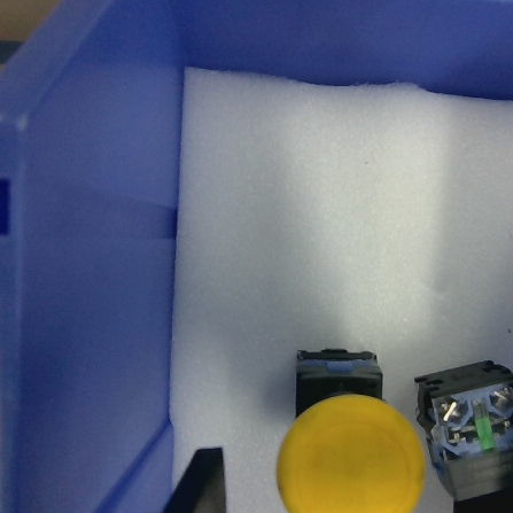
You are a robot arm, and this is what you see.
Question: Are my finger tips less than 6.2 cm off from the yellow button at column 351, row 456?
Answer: yes

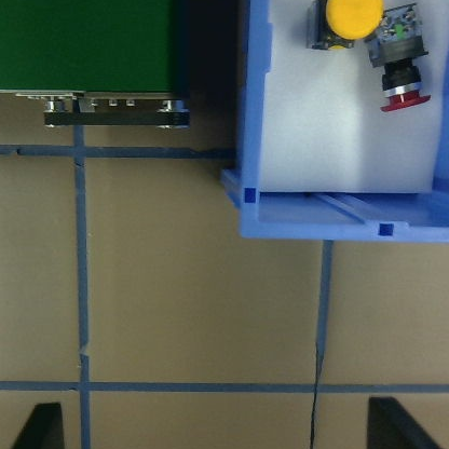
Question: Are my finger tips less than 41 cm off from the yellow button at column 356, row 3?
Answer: yes

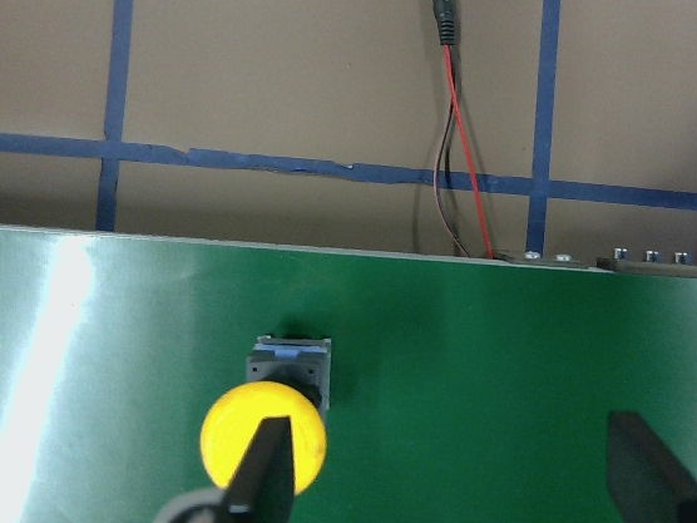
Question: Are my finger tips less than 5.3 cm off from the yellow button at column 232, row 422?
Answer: no

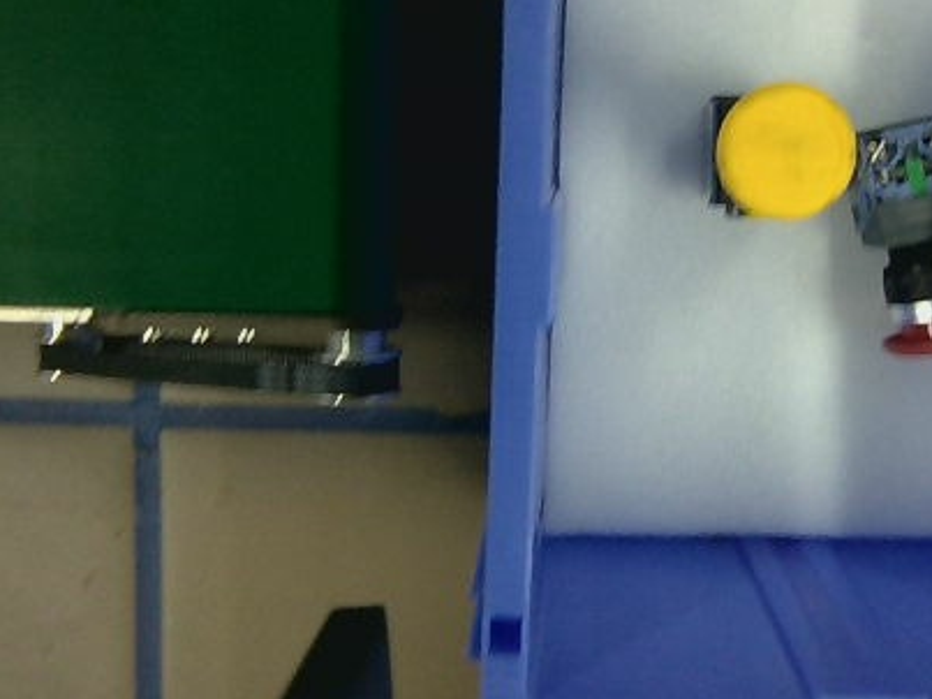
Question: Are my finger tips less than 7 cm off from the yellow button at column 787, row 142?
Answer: no

